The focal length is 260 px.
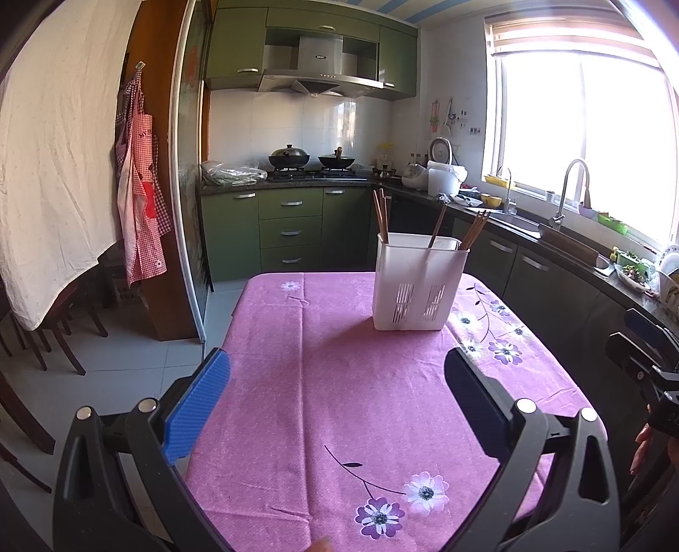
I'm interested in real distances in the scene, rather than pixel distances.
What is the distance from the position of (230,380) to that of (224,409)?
0.170 feet

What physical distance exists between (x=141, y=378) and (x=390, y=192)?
192.3 cm

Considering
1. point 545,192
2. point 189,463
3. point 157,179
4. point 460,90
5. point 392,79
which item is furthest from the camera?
point 392,79

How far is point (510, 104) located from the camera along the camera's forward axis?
1.215 meters

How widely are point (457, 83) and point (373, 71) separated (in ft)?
2.329

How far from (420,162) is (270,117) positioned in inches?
52.63

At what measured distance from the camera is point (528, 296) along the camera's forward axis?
833 millimetres

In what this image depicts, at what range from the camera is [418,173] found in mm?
1573

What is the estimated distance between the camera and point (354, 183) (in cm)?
186.0

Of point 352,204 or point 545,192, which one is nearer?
point 545,192

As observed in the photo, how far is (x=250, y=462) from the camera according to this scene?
21.9 centimetres

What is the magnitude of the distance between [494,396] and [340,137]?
250.2 centimetres

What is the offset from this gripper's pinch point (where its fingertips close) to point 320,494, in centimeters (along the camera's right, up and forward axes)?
(-1.5, -18.0, 6.5)

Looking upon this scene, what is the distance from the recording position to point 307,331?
433mm

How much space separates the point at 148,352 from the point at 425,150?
2.537m

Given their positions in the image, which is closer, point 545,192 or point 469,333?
point 469,333

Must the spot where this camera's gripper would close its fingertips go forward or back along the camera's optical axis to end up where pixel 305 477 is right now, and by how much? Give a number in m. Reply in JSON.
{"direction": "forward", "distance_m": 0.081}

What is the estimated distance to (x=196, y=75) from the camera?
1111 mm

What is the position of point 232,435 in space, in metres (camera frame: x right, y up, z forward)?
(-0.121, -0.183, 0.247)

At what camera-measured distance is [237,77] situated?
4.484 ft

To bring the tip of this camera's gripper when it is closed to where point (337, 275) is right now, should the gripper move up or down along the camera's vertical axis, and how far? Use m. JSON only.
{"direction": "up", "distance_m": 0.042}

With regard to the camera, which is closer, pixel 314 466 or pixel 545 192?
pixel 314 466

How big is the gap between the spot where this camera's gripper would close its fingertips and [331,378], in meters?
0.237

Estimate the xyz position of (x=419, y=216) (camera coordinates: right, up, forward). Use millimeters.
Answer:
(494, 369, 1459)

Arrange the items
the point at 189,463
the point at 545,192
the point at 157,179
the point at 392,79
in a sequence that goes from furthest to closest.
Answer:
the point at 392,79 > the point at 545,192 > the point at 157,179 > the point at 189,463

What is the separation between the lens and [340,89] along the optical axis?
1.780 meters

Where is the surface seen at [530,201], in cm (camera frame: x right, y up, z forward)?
(117.8, 47.0, 120.8)
